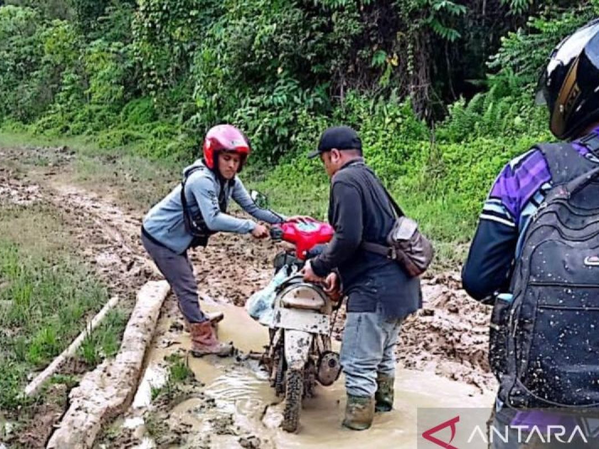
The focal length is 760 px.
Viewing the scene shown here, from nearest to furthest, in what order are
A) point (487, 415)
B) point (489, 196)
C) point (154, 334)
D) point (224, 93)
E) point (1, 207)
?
point (489, 196) → point (487, 415) → point (154, 334) → point (1, 207) → point (224, 93)

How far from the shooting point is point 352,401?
176 inches

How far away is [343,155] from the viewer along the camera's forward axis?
4402mm

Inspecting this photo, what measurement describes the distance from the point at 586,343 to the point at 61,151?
17.8 m

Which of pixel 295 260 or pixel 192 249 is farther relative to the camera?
pixel 192 249

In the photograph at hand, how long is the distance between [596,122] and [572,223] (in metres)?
0.35

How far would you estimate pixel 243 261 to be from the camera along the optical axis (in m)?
8.48

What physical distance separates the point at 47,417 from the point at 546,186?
3.52 m

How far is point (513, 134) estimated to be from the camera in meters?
10.7

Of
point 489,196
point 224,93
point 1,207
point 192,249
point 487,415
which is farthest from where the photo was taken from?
point 224,93

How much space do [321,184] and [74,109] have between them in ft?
42.2

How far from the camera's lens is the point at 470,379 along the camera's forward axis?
5.34 metres

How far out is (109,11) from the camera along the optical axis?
22.9 m

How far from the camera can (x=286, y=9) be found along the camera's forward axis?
1363cm

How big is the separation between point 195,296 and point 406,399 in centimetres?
179

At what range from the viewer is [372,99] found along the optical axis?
12752 millimetres

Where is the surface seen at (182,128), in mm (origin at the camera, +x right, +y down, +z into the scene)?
(-2552, -2095, 16585)

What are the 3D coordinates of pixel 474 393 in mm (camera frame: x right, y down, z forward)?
(1188, 1144, 5130)

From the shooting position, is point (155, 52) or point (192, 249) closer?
point (192, 249)

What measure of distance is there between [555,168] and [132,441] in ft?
10.7

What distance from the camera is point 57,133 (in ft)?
69.5

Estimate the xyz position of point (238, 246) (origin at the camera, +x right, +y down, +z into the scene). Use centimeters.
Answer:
(-73, 26, 908)

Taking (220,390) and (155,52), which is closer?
(220,390)
